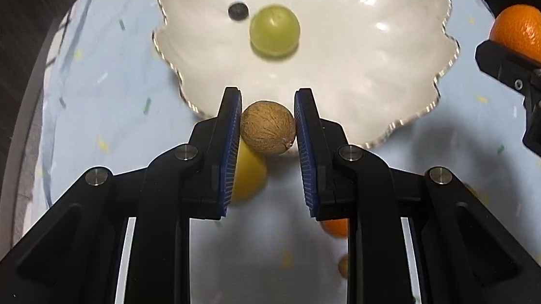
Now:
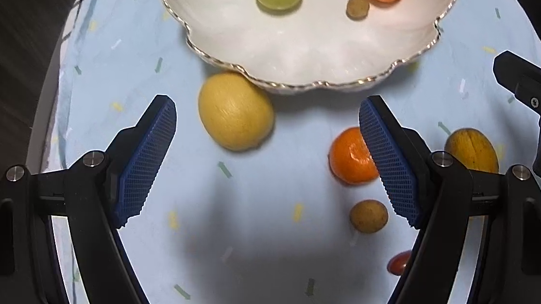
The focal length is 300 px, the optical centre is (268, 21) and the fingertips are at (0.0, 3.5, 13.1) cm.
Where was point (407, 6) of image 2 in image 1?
[405, 57]
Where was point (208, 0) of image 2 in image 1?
[200, 39]
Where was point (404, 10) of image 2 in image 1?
[402, 61]
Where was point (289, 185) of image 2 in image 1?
[280, 236]
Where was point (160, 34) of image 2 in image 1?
[148, 71]
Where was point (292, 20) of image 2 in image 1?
[287, 66]
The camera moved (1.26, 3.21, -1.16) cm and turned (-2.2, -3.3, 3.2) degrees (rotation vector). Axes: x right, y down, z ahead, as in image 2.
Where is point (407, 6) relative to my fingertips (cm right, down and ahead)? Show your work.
In image 1: (405, 57)
Lens distortion: too large to triangulate
Estimated depth ≈ 28.2 cm
Right of the camera ≈ 14.2 cm
Down from the camera ≈ -1.6 cm
From the fingertips = (right, down, depth) - fingertips = (14.2, -1.6, 28.2) - (0.0, 3.5, 13.1) = (14.2, -5.1, 15.1) cm
Between the fingers? no
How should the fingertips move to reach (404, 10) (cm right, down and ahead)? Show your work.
In image 1: (402, 61)
Lens distortion: too large to triangulate
Estimated depth ≈ 28.2 cm
Right of the camera ≈ 13.8 cm
Down from the camera ≈ -1.2 cm
From the fingertips = (right, down, depth) - fingertips = (13.8, -1.2, 28.2) - (0.0, 3.5, 13.1) = (13.8, -4.7, 15.1) cm
Between the fingers? no
